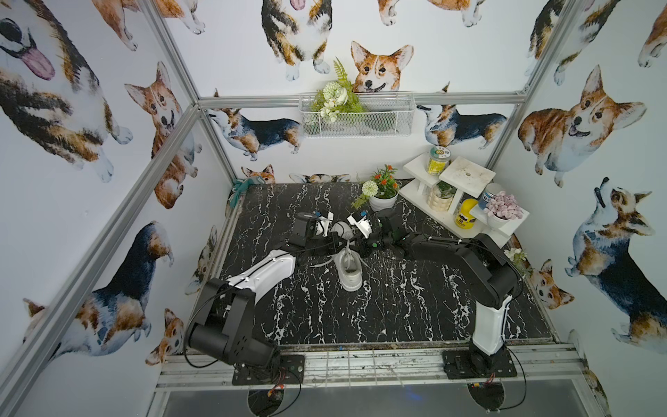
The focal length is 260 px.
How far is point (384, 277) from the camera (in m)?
0.939
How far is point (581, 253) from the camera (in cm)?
76.3
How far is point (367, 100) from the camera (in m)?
0.930
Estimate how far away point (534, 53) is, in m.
0.857
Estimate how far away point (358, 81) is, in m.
0.915
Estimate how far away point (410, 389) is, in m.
0.733
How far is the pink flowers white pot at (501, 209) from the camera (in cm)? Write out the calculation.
Edge pixels: (494, 195), (508, 223)
Real size ≈ 9.9 cm
Size in the image = √((508 − 494)² + (223 − 195)²) = 31 px
Distance = focal length × real size / size in the image = 260 × 9.9 / 31 = 83.0 cm
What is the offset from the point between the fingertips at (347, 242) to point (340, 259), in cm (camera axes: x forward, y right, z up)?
1.1, -2.5, -6.1
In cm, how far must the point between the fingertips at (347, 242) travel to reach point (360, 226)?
8.1
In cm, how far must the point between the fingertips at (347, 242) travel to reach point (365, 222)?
9.6
